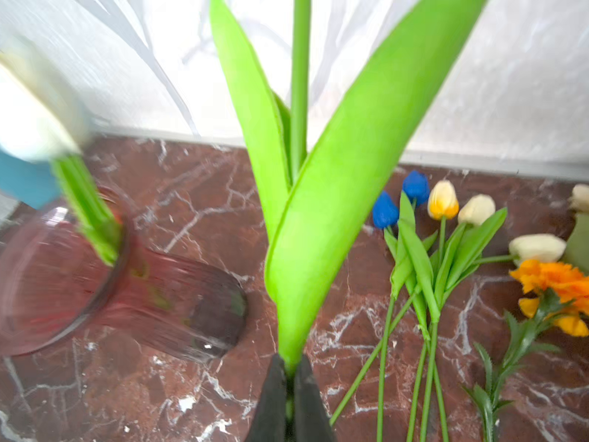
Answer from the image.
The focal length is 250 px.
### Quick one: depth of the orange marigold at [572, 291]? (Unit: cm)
23.1 cm

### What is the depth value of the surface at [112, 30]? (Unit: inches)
15.2 in

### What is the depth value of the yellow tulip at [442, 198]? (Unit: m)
0.310 m

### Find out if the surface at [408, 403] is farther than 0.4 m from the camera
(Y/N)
N

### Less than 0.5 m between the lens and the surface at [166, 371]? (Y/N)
Y

